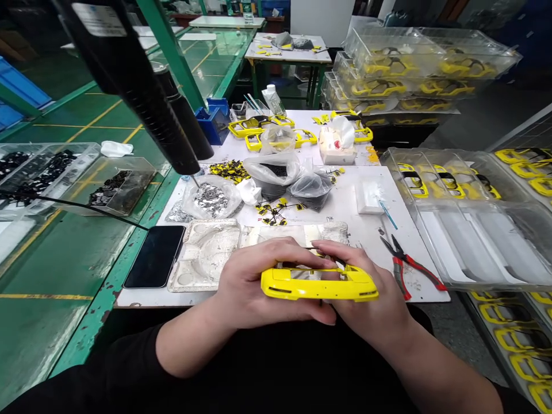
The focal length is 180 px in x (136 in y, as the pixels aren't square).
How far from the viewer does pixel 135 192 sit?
50.0 cm

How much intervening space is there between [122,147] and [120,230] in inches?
15.32

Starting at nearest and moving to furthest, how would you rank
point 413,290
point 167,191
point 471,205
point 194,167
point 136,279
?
point 194,167, point 413,290, point 136,279, point 167,191, point 471,205

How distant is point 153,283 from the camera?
366 millimetres

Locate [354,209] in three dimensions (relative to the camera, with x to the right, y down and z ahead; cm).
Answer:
(19.9, 1.0, 44.0)

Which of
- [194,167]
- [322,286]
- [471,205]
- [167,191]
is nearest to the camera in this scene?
[322,286]

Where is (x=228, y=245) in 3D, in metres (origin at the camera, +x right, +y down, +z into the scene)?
(-0.092, 0.100, 0.364)

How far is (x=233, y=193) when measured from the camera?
17.35 inches

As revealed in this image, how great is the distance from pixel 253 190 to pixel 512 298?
4.792ft

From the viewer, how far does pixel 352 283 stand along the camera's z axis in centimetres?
13.1

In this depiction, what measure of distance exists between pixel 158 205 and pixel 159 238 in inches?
4.81

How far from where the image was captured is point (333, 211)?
0.442 metres

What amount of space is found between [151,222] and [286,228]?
32.1 cm

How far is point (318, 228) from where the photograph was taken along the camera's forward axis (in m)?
0.392

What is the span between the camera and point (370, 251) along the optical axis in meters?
0.369

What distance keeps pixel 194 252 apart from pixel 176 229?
12.6 cm

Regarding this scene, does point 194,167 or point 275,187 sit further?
point 275,187

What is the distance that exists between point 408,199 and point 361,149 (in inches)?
10.70

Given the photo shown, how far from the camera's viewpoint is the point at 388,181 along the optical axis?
486mm

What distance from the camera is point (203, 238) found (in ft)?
1.168

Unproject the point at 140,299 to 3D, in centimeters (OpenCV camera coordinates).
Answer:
(-24.3, 22.2, 35.0)

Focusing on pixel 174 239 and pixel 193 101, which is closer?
pixel 174 239
